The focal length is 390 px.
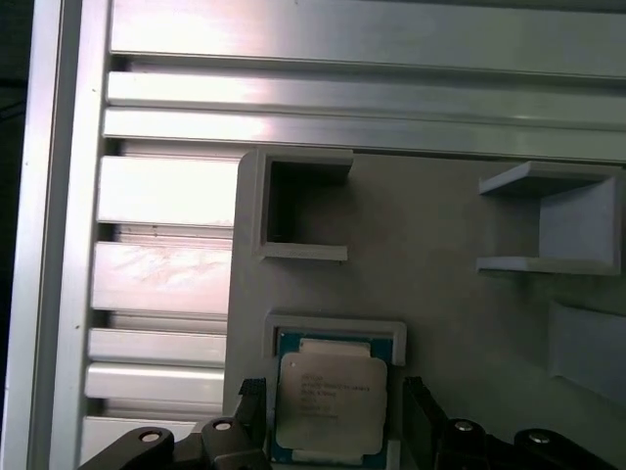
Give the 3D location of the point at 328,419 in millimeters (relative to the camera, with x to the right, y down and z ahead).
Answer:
(7, 72, 154)

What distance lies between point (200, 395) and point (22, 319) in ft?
0.29

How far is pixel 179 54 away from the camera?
182mm

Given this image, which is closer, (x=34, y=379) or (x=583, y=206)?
(x=583, y=206)

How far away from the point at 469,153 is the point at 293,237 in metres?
0.09

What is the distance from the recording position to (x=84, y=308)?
17.7 centimetres

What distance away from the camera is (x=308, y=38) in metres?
0.18

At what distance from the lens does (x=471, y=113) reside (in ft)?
0.59

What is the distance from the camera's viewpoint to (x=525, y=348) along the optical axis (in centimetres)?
16.9

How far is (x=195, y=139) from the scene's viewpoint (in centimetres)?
18.1

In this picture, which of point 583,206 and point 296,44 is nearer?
point 583,206

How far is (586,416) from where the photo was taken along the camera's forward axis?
6.63 inches

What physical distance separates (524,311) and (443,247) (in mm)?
46

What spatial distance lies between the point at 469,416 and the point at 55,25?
0.26m

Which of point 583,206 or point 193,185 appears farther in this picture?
point 193,185

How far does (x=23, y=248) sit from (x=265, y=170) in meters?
0.13

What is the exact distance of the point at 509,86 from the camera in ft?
0.59

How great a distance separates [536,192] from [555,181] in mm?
17

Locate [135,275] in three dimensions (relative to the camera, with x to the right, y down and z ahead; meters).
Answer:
(-0.081, 0.017, 0.179)

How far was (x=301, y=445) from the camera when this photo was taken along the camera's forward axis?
0.508ft

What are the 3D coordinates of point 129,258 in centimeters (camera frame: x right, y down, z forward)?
(-8.4, 0.9, 17.9)
